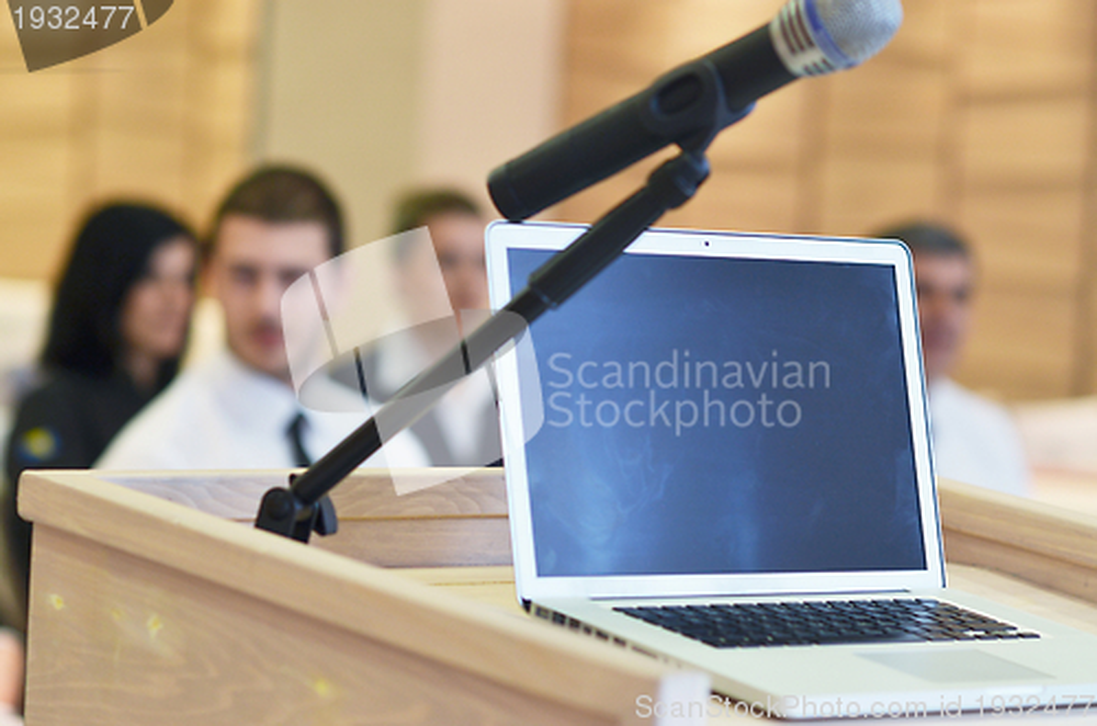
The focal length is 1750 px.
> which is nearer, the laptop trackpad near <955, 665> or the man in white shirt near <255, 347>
The laptop trackpad.
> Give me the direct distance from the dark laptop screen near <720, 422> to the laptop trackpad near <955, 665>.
0.230 meters.
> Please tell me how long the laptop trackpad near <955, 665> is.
0.099 meters.
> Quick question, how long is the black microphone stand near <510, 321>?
0.322 meters.
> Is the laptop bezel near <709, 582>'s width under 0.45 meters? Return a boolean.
True
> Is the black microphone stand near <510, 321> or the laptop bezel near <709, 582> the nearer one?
The black microphone stand.
